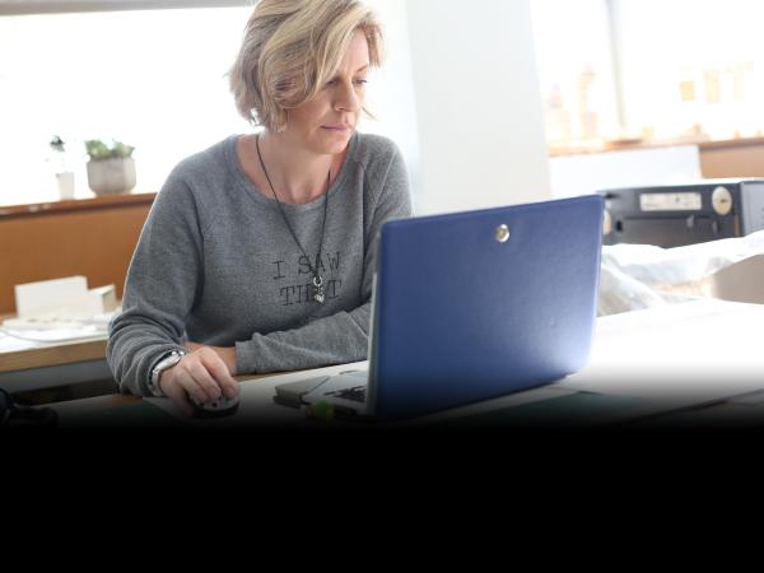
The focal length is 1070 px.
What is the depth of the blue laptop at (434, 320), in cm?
119.7
